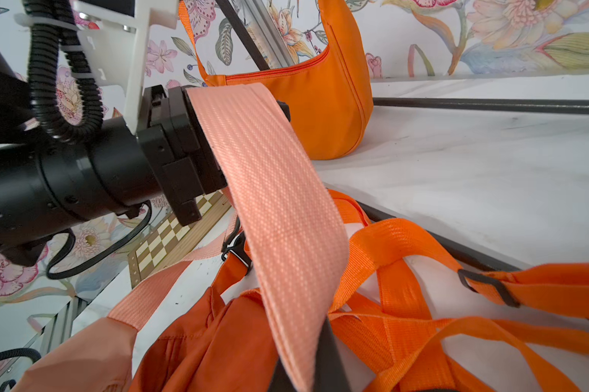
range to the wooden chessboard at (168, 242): 45.2 centimetres.
